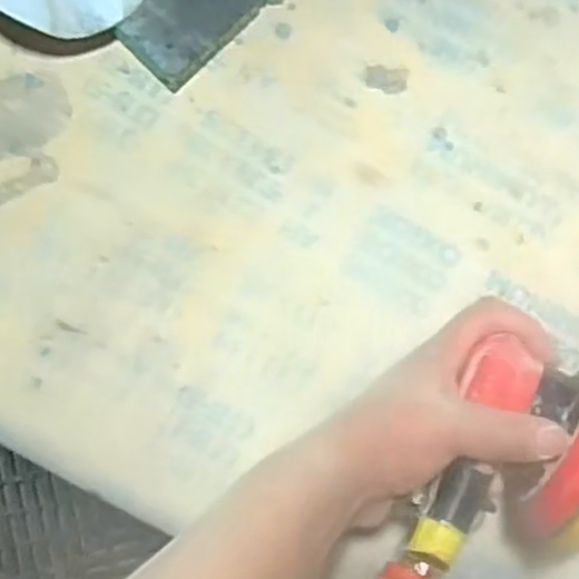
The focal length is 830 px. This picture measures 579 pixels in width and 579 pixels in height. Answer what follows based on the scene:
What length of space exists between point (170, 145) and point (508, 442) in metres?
0.260

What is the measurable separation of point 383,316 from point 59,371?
18.6 centimetres

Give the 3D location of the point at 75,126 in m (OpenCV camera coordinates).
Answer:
(-0.123, -0.094, 0.495)

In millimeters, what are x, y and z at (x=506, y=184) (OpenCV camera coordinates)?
(129, -62, 486)

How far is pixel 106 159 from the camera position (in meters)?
0.491

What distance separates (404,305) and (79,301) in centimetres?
18.6

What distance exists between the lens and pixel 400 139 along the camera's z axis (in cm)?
49.2

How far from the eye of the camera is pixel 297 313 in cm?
48.0

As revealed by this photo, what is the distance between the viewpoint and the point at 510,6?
1.656 feet

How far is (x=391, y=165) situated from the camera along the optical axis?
491 millimetres

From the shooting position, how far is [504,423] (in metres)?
0.363

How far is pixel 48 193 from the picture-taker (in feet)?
1.608

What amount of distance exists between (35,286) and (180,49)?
6.27 inches

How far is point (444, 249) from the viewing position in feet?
1.590

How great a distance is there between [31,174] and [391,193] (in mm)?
208

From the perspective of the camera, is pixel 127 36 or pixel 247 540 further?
pixel 127 36

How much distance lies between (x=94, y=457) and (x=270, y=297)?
5.21 inches

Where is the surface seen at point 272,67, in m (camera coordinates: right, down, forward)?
(-0.009, -0.131, 0.498)

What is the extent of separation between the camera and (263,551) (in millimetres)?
348
